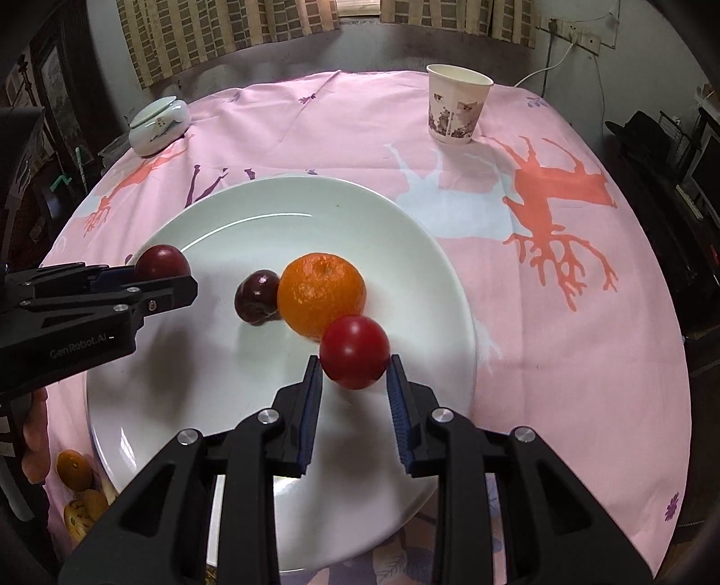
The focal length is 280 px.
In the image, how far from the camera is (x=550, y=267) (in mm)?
165

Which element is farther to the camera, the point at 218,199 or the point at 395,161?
the point at 395,161

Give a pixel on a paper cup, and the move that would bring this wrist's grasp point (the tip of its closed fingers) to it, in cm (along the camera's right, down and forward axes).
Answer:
[455,107], offset (10.0, -22.7, 9.3)

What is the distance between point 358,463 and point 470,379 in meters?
0.067

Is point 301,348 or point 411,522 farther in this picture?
point 301,348

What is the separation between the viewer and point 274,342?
0.518ft

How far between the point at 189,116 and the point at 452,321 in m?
0.579

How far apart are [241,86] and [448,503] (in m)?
1.272

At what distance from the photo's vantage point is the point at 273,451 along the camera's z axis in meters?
0.065

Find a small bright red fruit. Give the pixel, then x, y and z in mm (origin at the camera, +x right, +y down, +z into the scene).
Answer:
(355, 351), at (0, 22, 107)

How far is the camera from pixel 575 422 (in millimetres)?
110

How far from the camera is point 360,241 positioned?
0.180 metres

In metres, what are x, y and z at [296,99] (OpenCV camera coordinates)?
(-0.098, -0.319, 0.364)

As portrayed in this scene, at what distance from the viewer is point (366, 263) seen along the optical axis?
0.572 ft

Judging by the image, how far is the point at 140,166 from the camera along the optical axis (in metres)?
0.355

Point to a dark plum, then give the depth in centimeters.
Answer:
(256,296), 14.8 centimeters

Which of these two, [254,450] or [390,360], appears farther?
[390,360]

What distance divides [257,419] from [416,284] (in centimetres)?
11.1

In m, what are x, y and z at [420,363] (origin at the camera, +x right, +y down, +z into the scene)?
(0.033, 0.035, 0.135)

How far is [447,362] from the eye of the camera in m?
0.125
